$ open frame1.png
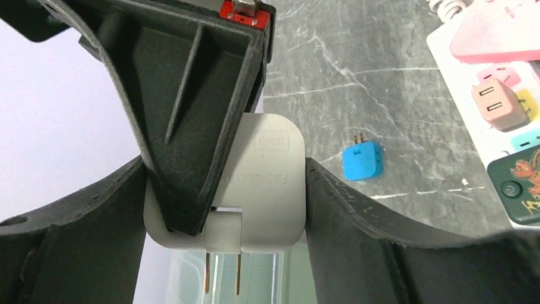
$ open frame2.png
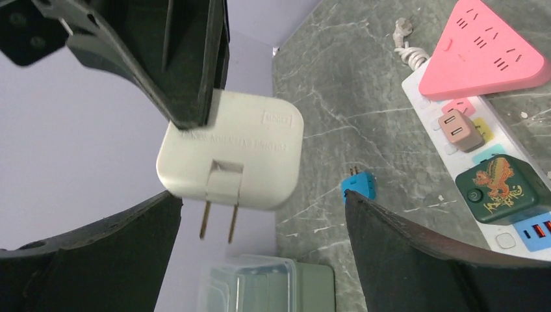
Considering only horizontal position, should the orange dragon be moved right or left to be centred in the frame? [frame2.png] left
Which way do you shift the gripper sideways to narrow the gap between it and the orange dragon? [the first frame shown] right
